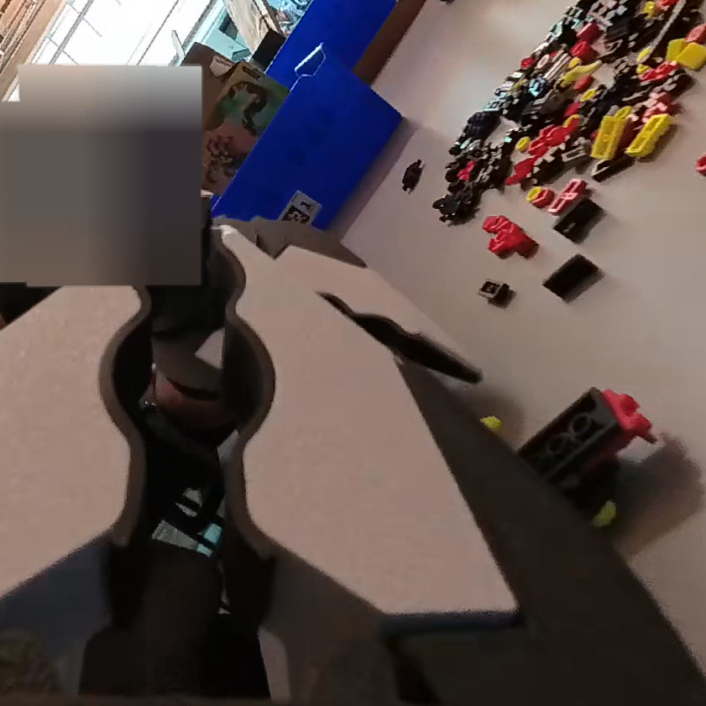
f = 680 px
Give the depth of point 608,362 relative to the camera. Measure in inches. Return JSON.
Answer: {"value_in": 9.0}
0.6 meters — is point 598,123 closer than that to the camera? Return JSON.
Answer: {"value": true}
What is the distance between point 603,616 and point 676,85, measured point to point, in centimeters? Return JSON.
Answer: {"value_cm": 25.8}
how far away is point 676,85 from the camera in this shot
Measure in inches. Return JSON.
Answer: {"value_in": 11.0}
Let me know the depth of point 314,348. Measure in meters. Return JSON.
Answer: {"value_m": 0.099}
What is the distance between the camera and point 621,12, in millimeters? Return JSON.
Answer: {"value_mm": 343}
